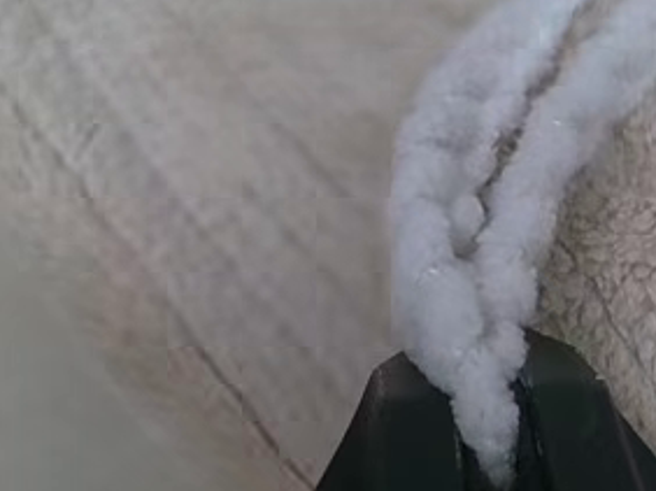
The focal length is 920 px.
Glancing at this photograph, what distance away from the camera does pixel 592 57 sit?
0.10m

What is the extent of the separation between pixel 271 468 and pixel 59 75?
0.06m

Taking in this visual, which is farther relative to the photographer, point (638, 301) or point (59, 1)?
point (59, 1)

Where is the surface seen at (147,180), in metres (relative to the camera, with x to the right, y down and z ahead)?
(-0.022, -0.008, 0.116)

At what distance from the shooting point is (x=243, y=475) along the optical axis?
0.322 ft

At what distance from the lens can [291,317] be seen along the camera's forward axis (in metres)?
0.10

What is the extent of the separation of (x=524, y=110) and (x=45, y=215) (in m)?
0.06

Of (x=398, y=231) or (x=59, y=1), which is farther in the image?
(x=59, y=1)

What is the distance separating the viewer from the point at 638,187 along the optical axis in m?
0.10

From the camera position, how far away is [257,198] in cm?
11.2

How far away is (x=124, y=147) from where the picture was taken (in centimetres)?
11.9

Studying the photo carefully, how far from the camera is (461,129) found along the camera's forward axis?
0.09m

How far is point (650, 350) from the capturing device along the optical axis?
3.53 inches

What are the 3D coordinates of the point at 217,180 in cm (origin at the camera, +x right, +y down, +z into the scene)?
(-1.3, -0.8, 11.4)

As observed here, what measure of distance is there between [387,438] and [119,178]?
2.44 inches

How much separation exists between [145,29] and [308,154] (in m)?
0.03

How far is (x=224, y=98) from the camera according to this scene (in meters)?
0.12

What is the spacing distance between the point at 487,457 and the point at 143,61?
0.250 ft

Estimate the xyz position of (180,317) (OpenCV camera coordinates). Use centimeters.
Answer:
(-1.7, 0.8, 10.8)
